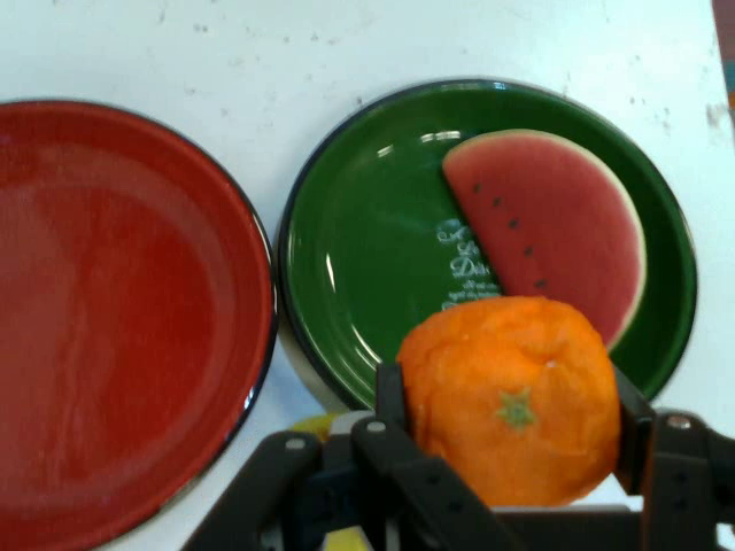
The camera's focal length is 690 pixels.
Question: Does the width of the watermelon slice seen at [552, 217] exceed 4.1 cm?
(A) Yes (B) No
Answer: (A)

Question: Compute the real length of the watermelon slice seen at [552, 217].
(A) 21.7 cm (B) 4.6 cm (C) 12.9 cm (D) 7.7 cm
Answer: (C)

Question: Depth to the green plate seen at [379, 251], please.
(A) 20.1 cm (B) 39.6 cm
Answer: (B)

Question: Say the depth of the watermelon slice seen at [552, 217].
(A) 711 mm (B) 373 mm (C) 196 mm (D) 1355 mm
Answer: (B)

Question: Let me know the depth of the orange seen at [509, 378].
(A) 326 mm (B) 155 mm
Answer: (B)

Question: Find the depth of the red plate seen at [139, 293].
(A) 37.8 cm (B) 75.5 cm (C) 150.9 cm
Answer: (A)

